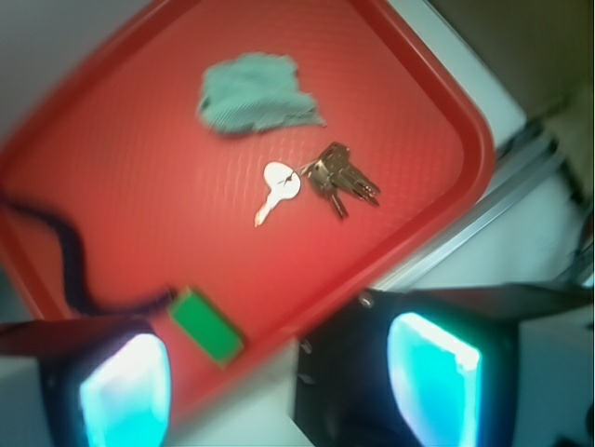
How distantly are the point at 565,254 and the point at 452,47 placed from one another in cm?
20.8

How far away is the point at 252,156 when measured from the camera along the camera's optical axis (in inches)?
10.52

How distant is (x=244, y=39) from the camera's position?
271 millimetres

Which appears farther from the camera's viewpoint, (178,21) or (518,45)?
(178,21)

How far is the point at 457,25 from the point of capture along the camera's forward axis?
0.830 ft

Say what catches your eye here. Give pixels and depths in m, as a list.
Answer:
- silver keys (321, 183): 0.262 m
- teal cloth (253, 94): 0.261 m
- red tray (111, 177): 0.279 m
- green block (206, 323): 0.260 m

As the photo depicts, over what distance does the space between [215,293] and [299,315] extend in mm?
76

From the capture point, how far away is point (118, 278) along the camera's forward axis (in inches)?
10.85

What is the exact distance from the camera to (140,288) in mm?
274

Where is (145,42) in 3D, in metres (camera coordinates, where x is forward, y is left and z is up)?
(0.279, 0.131, 0.176)

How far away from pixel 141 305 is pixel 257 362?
0.381 feet

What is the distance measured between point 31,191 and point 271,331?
0.885ft

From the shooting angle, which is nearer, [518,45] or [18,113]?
[518,45]

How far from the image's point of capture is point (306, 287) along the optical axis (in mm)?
261

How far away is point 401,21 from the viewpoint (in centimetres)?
25.2

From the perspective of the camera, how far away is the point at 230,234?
10.54 inches

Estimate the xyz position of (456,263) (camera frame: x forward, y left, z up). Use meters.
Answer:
(0.252, -0.145, -0.029)
